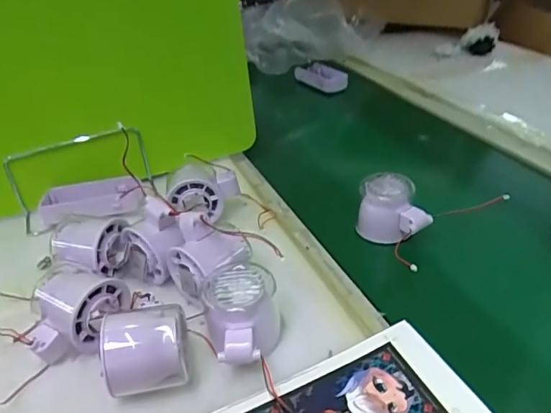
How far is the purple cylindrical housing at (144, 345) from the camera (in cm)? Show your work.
Edges: (144, 307), (144, 392)
Actual size ~ 6.2 cm
Size in the image = 392 - 307 = 85 px
Focal length ~ 510 px
Distance = focal length * actual size / size in the image = 510 * 6.2 / 85 = 37.2 cm
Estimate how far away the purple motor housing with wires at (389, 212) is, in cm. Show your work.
Edges: (357, 219), (433, 219)
Actual size ~ 8.0 cm
Size in the image = 433 - 357 = 76 px
Distance = focal length * actual size / size in the image = 510 * 8.0 / 76 = 53.7 cm
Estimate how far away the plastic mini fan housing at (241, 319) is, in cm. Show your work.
Edges: (241, 262), (241, 364)
Actual size ~ 7.7 cm
Size in the image = 364 - 262 = 102 px
Distance = focal length * actual size / size in the image = 510 * 7.7 / 102 = 38.5 cm
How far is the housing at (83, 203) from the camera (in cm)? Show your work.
Edges: (37, 209), (141, 192)
Actual size ~ 11.8 cm
Size in the image = sqrt((141 - 37)**2 + (209 - 192)**2) = 105 px
Distance = focal length * actual size / size in the image = 510 * 11.8 / 105 = 57.3 cm
